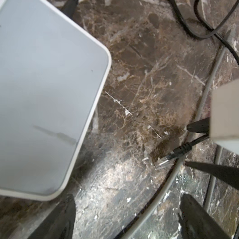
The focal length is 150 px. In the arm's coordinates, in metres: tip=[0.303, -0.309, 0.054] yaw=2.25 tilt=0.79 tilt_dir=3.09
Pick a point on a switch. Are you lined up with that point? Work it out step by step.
Switch: at (7, 93)
Where the gripper would land if lowered straight down: (98, 184)
Offset right in the picture ≈ -0.062 m
Offset up in the picture ≈ 0.062 m
Picture right, in the arm's axes = (cos(yaw), sin(yaw)) = (cos(2.25), sin(2.25)) = (-0.628, 0.778)
Picture up, in the arm's axes = (-sin(yaw), cos(yaw)) = (-0.778, -0.628)
Move = offset right * picture right + offset up * picture up = -0.062 * (-0.628, 0.778) + 0.062 * (-0.778, -0.628) = (-0.009, -0.087) m
Target = tip + move = (0.303, -0.309) + (-0.009, -0.087) = (0.294, -0.396) m
Length of the move = sqrt((-0.009)^2 + (-0.087)^2) = 0.087 m
Lined up (within 0.02 m)? 0.087 >= 0.02, so no
